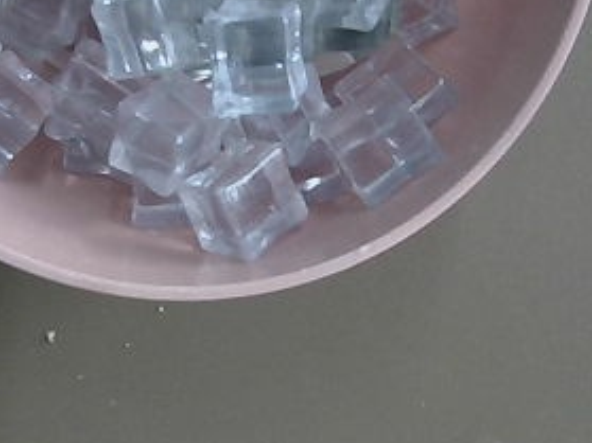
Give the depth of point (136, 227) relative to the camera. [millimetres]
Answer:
273 millimetres
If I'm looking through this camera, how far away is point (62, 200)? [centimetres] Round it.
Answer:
27 centimetres
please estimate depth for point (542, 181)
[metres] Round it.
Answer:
0.35 metres
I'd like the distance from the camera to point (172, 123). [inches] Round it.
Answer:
10 inches
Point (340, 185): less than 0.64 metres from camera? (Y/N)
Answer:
Y
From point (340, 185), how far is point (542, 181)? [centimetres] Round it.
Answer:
11 centimetres
